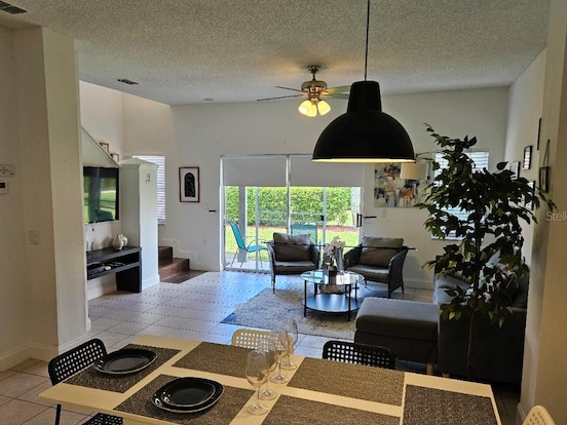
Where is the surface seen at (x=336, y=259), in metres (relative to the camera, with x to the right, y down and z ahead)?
(0.72, 0.64, 5.81)

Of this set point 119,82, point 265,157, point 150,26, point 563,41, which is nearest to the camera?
point 563,41

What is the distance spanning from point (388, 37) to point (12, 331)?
4213 millimetres

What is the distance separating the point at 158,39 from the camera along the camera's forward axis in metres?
3.81

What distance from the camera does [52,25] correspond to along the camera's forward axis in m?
3.47

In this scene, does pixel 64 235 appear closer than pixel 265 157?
Yes

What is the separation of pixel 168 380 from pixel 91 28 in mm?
3029

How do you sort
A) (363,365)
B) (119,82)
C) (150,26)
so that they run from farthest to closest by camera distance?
(119,82) → (150,26) → (363,365)

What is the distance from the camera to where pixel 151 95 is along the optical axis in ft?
21.6

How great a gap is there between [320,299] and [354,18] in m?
3.44

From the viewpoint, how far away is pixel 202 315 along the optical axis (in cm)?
517

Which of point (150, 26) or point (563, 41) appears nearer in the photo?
point (563, 41)

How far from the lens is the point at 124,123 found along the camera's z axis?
769 cm

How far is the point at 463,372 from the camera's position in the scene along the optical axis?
11.4 ft

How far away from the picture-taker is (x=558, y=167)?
2.56 metres

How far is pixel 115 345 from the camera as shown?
4216 millimetres

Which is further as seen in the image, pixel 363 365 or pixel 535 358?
pixel 535 358

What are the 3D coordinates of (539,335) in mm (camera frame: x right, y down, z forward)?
(1589, 763, 2681)

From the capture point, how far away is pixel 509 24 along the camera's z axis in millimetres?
3472

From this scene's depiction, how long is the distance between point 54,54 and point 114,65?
3.58ft

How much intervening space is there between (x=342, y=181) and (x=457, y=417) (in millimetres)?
5382

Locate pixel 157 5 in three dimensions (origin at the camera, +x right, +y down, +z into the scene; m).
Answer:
(-0.91, -1.49, 3.05)

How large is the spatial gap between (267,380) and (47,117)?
308cm
